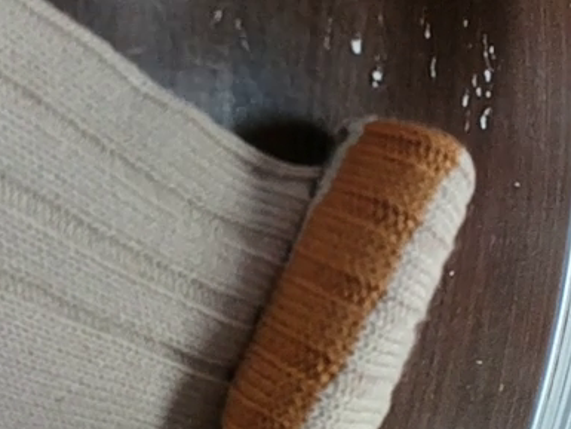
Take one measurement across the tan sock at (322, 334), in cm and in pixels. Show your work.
Physical size ~ 2.6 cm
Opposite edges: (266, 311), (403, 367)
Apparent size = sqrt((403 - 266)**2 + (367 - 311)**2) = 148 px
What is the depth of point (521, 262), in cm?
17.4
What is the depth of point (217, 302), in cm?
8.4
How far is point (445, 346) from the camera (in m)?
0.14
